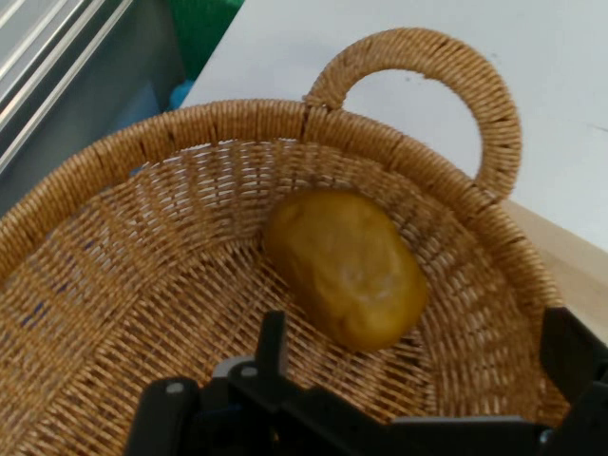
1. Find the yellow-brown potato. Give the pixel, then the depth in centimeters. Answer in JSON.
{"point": [347, 267], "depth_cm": 27}
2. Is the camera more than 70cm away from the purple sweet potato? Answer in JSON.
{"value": null}
